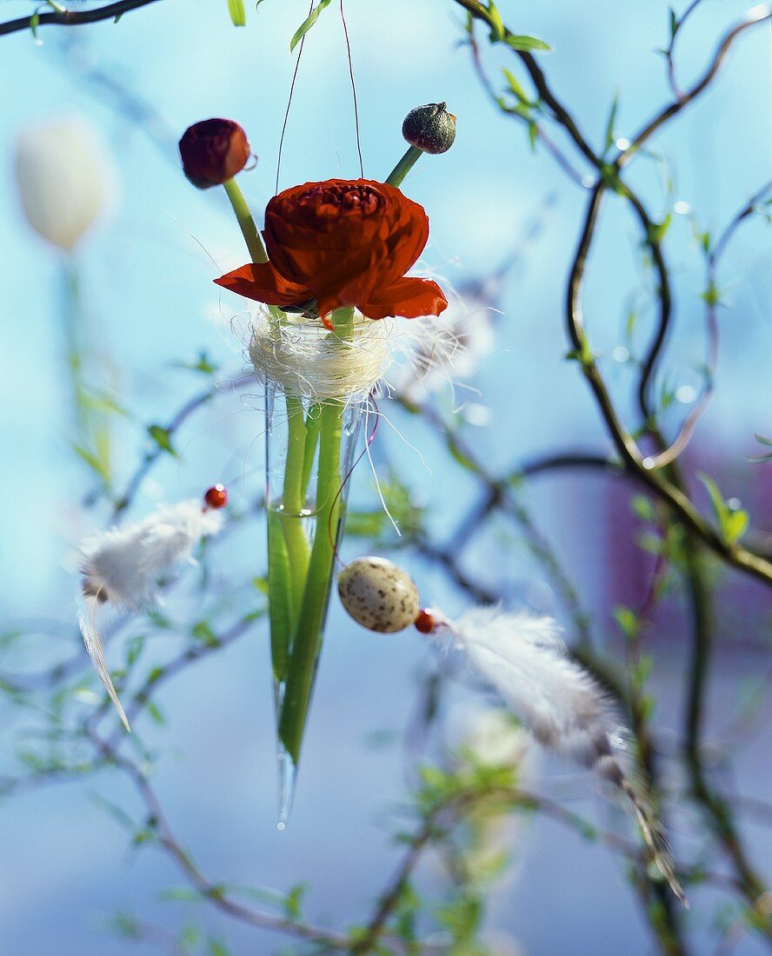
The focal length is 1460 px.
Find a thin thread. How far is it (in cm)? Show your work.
Pixel: (341, 491)
Edge pixels: (335, 560), (377, 414)
Apparent size = sqrt((377 - 335)^2 + (560 - 414)^2) = 152 px
Real size ≈ 5.2 cm
Distance = focal length * real size / apparent size = 1460 * 5.2 / 152 = 49.9 cm
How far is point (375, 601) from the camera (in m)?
0.49
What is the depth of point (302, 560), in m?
0.50
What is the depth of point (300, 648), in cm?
51.1
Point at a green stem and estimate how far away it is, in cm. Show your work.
Pixel: (316, 565)
Edge pixels: (294, 760), (351, 308)
Apparent size = sqrt((351 - 294)^2 + (760 - 308)^2) = 456 px
Real size ≈ 15.6 cm
Distance = focal length * real size / apparent size = 1460 * 15.6 / 456 = 49.9 cm
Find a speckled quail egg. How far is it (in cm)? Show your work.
Pixel: (379, 594)
Edge pixels: (343, 569), (413, 620)
Apparent size = sqrt((413 - 343)^2 + (620 - 569)^2) = 87 px
Real size ≈ 2.9 cm
Distance = focal length * real size / apparent size = 1460 * 2.9 / 87 = 48.7 cm
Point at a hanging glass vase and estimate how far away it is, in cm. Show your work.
Pixel: (307, 494)
Edge pixels: (280, 826), (334, 314)
Apparent size = sqrt((334 - 280)^2 + (826 - 314)^2) = 515 px
Real size ≈ 17.3 cm
Distance = focal length * real size / apparent size = 1460 * 17.3 / 515 = 49.0 cm
